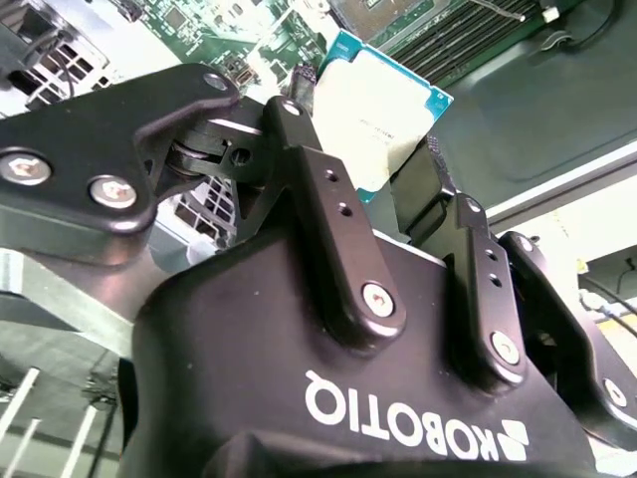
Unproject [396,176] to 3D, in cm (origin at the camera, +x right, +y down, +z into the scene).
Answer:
(2.9, -2.2, 14.4)

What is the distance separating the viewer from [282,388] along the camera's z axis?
0.051 meters

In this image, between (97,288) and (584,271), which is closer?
(97,288)

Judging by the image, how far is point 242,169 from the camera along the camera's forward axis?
10.2 cm

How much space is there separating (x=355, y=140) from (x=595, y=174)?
127mm

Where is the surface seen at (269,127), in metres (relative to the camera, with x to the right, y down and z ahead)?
(-0.012, -0.027, 0.099)

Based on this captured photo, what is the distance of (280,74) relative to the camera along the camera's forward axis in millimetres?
305

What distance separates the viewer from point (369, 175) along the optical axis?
0.466 ft

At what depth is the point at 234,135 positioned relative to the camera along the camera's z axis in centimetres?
9.6

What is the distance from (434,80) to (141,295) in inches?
11.65

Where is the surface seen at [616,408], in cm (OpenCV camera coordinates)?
(5.8, 3.3, 7.6)

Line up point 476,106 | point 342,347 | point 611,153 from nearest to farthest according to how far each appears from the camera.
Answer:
point 342,347, point 611,153, point 476,106

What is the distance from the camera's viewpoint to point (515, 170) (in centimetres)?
21.9

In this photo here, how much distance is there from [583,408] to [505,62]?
27.6 centimetres

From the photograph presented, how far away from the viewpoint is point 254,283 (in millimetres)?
61

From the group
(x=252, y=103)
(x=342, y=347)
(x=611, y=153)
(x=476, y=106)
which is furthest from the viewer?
(x=476, y=106)

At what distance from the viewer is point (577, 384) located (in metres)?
0.081

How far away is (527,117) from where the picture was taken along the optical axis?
0.239 metres

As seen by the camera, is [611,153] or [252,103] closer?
[252,103]

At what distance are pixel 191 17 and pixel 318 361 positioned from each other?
29.5 cm

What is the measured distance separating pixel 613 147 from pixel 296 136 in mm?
179

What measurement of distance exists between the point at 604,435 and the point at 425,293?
4.7cm

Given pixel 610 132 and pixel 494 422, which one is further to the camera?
pixel 610 132
